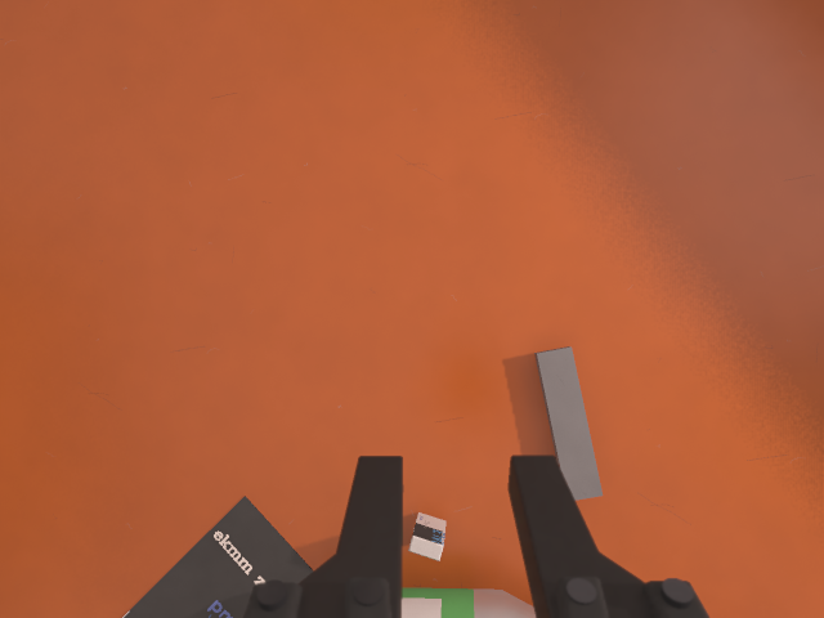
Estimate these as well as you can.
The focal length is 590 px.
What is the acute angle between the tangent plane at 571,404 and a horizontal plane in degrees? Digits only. 0
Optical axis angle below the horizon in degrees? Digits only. 84
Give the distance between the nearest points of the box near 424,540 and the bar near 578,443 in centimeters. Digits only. 8.5
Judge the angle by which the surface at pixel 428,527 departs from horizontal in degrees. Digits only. 90
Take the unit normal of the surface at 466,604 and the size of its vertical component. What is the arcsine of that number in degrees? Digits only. 20
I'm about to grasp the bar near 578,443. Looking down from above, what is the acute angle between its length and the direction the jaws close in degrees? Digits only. 79
